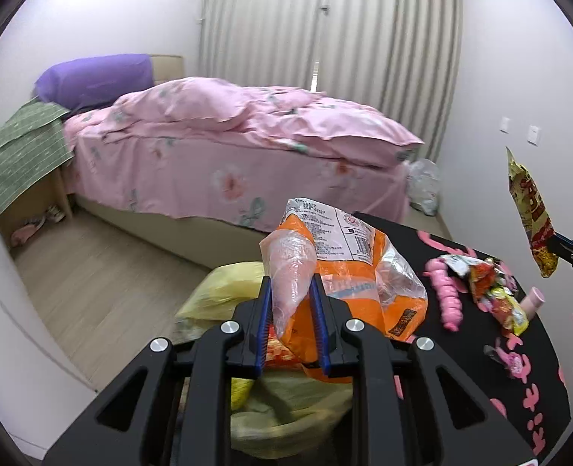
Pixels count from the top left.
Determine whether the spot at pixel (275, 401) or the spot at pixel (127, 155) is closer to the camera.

The spot at pixel (275, 401).

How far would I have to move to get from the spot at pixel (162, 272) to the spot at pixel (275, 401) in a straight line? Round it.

87 cm.

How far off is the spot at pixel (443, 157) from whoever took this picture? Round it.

173 cm.

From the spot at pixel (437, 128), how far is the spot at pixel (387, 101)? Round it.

58 cm.

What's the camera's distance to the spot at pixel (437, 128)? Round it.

176 cm.

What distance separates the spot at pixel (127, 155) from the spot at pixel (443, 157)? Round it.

237 cm.

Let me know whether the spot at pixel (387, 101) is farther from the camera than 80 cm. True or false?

True.

